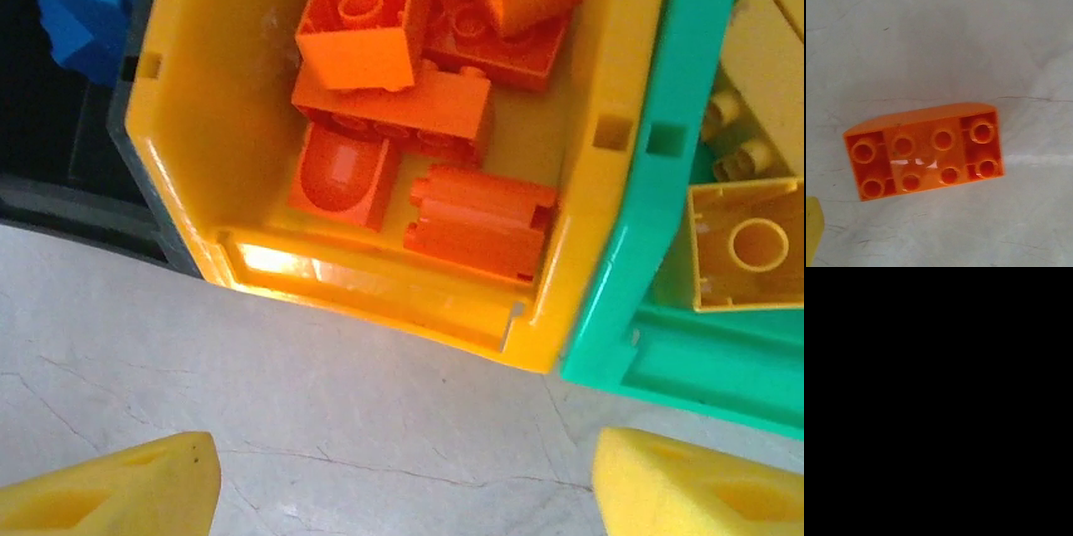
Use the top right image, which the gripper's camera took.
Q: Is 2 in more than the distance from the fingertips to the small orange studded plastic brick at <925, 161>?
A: yes
